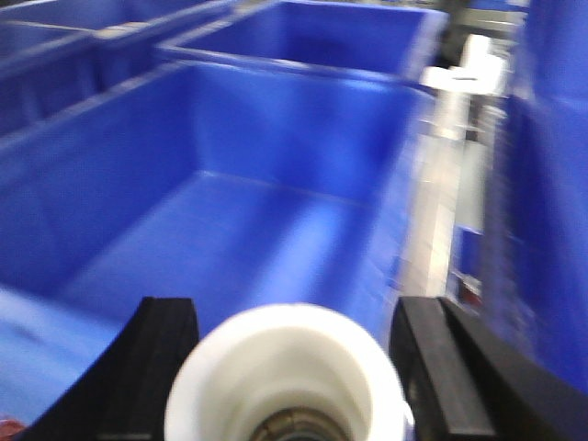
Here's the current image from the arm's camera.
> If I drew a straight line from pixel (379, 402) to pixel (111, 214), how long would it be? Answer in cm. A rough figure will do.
Around 46 cm, point to point.
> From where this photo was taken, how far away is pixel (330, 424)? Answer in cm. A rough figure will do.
Close to 11 cm.
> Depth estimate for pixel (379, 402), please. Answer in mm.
That's 81 mm.
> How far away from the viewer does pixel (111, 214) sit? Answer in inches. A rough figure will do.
The camera is 19 in from pixel (111, 214).
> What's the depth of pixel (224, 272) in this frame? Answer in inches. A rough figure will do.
19 in, roughly.
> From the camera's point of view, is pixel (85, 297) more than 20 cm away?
yes
